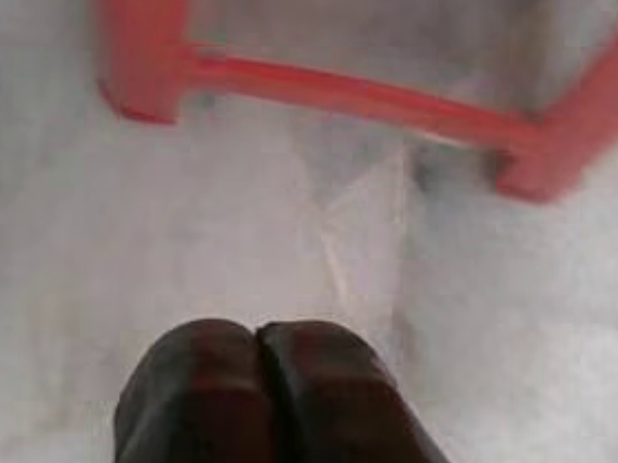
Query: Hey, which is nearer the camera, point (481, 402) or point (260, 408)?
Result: point (260, 408)
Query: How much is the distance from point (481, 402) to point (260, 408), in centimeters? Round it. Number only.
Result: 60
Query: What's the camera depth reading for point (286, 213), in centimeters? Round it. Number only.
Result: 65
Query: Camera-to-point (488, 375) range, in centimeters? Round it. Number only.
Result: 66
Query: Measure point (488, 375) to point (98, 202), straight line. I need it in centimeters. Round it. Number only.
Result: 31
